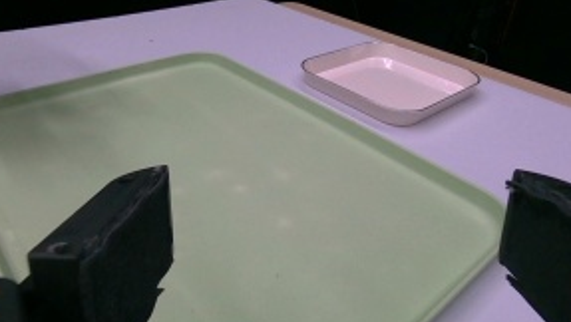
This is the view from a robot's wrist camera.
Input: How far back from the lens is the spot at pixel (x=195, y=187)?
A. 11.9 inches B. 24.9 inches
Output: A.
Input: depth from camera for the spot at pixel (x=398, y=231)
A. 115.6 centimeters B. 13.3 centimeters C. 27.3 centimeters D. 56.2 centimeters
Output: C.
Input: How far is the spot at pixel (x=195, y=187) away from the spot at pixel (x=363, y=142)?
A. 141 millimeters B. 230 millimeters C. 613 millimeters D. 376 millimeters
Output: A.
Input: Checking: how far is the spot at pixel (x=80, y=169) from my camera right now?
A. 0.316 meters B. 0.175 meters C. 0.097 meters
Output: A.
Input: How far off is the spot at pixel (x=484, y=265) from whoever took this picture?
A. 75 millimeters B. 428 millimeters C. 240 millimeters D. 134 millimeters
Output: C.
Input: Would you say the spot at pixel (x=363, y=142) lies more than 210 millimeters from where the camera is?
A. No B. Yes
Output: B.
